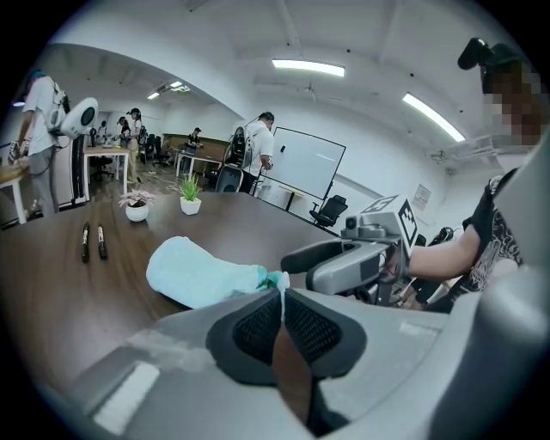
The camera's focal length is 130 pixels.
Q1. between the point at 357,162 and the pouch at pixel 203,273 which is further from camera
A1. point at 357,162

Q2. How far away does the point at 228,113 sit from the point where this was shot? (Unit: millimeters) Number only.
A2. 2882

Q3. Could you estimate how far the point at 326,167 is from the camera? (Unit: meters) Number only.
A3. 1.774

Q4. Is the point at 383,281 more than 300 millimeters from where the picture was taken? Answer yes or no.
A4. no

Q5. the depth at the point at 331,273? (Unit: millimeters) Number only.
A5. 106

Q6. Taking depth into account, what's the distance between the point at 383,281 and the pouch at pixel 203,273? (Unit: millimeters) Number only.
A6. 265

